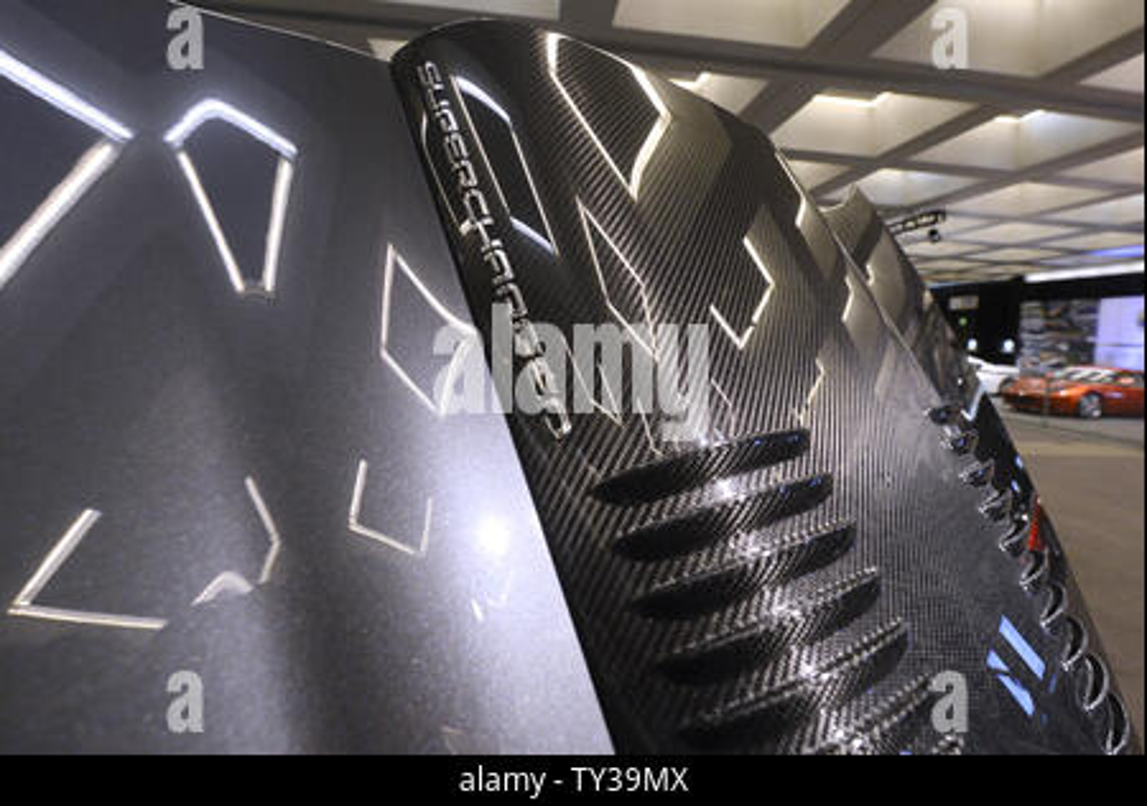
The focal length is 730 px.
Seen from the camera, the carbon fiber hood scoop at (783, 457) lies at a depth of 61 centimeters.
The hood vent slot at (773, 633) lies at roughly 52 centimeters from the camera.
